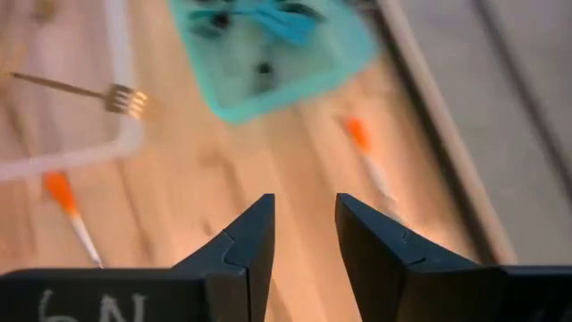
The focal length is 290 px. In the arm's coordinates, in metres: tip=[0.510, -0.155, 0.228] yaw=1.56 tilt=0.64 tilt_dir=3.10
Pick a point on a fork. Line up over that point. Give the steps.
Fork: pixel (123, 99)
Spot straight below the gripper: (289, 230)
Offset right in the image ≈ -0.156 m
Offset up in the image ≈ 0.111 m
Image right, in the arm's axes = (cos(yaw), sin(yaw)) = (cos(1.56), sin(1.56)) = (0.011, 1.000)
Image up, in the arm's axes = (-sin(yaw), cos(yaw)) = (-1.000, 0.011)
Move = offset right · image right + offset up · image up = -0.156 · (0.011, 1.000) + 0.111 · (-1.000, 0.011) = (-0.113, -0.155) m
Goal = tip + move = (0.510, -0.155) + (-0.113, -0.155) = (0.397, -0.310) m
Length of the move = √((-0.113)² + (-0.155)²) = 0.192 m
Lined up before moving (within 0.02 m)? 0.192 ≥ 0.02, so no
